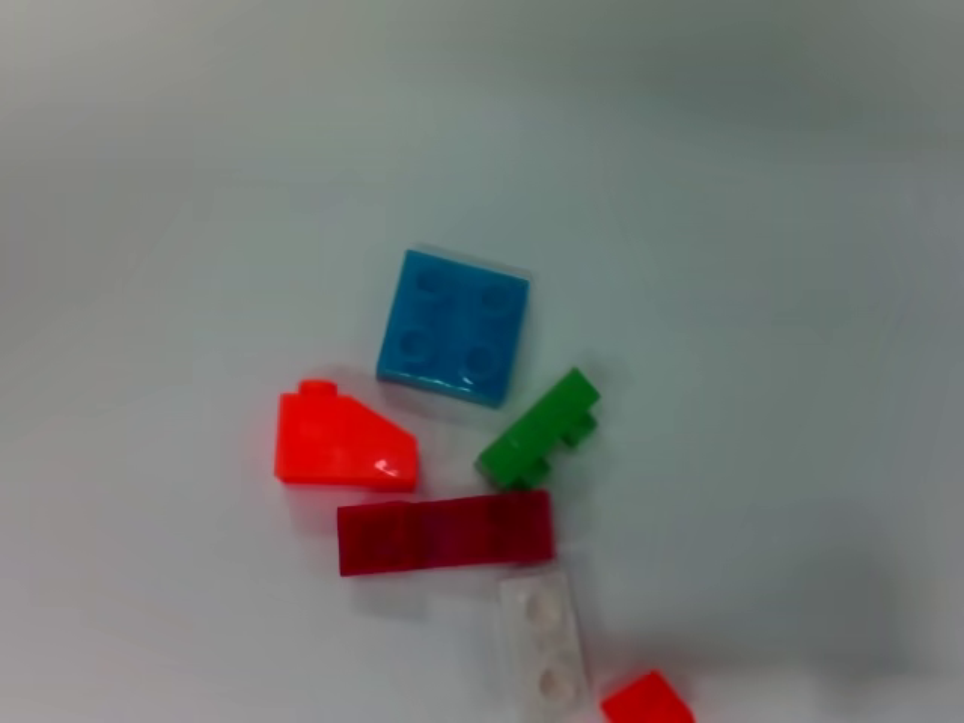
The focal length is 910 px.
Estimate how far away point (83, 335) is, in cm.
21.7
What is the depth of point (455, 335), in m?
0.216
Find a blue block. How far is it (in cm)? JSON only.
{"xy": [455, 326], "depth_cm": 21.6}
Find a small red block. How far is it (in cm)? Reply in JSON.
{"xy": [646, 699], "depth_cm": 20.4}
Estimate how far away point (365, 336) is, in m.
0.224
